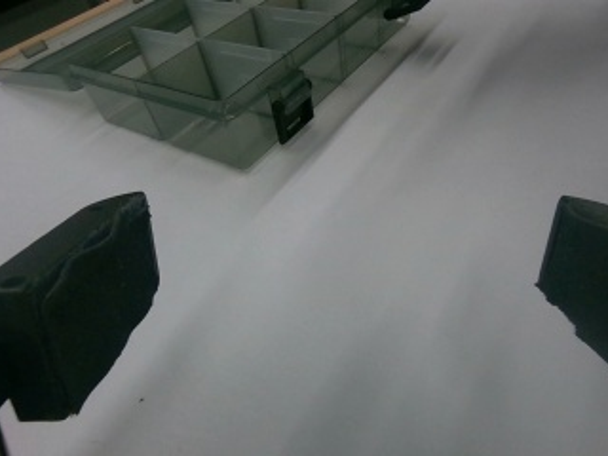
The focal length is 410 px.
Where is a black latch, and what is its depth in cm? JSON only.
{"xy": [289, 94], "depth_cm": 20.3}
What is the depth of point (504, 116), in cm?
21.9
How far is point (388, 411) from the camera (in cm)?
12.6
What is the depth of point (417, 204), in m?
0.184
